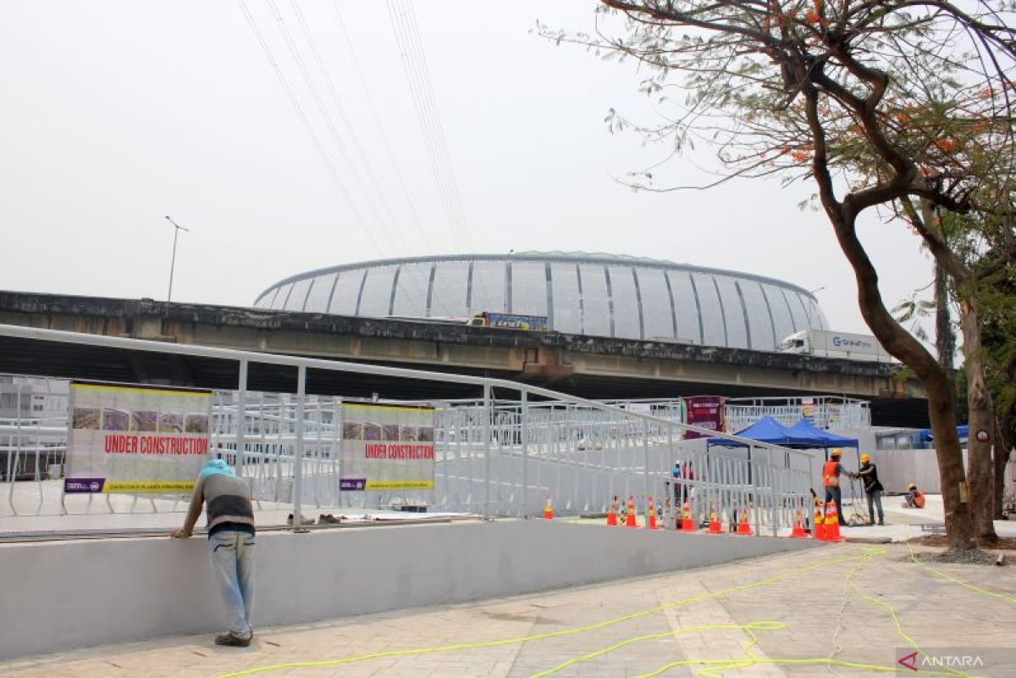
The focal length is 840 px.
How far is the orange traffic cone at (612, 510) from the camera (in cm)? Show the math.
Edges: (613, 495), (612, 526)
Physical span ≈ 37.2 cm
Span in the image = sqrt((613 - 612)^2 + (526 - 495)^2) = 31 px
Distance = focal length * physical span / span in the image = 840 * 37.2 / 31 = 1008.0 cm
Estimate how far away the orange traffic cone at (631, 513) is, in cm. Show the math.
Edges: (629, 496), (632, 527)
Physical span ≈ 38.0 cm
Span in the image = sqrt((632 - 629)^2 + (527 - 496)^2) = 31 px
Distance = focal length * physical span / span in the image = 840 * 38.0 / 31 = 1029.7 cm
